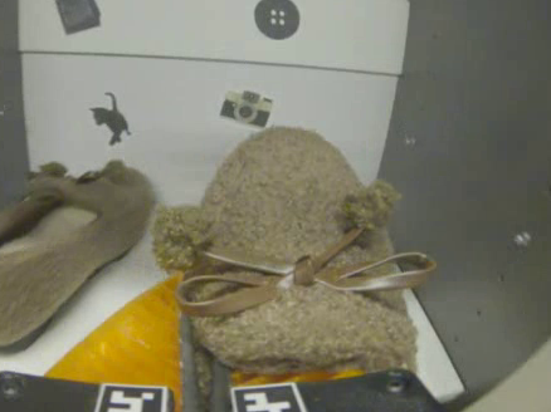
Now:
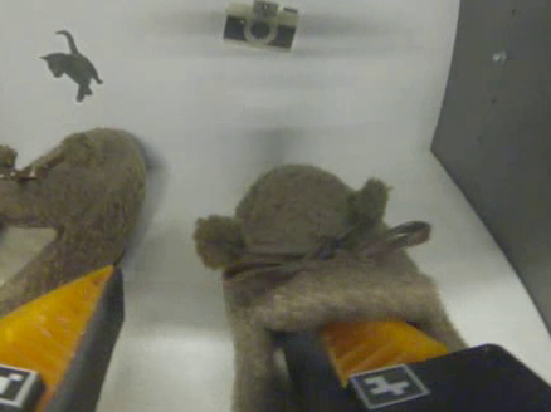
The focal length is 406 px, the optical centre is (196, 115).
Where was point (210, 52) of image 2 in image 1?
[208, 123]
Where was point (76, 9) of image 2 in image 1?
[121, 79]
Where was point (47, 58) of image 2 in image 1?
[94, 110]
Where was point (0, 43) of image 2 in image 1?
[62, 93]
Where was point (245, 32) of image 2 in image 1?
[235, 112]
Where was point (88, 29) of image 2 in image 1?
[127, 95]
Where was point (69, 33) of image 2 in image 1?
[114, 95]
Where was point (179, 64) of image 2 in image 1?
[185, 128]
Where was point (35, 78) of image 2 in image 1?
[82, 123]
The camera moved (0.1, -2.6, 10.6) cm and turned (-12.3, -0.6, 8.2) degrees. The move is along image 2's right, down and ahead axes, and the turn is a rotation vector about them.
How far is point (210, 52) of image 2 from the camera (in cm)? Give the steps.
In image 1: (208, 123)
Lens distortion: too large to triangulate
Estimated depth ≈ 23.3 cm
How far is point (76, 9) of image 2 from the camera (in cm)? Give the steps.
In image 1: (121, 79)
Lens distortion: too large to triangulate
Estimated depth ≈ 22.2 cm
